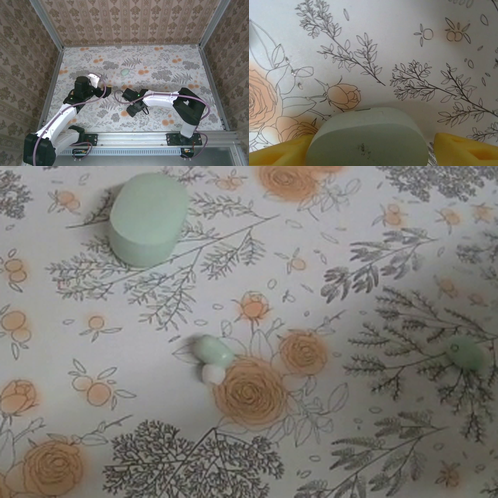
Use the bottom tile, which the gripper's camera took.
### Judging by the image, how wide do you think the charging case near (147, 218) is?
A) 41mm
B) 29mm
A) 41mm

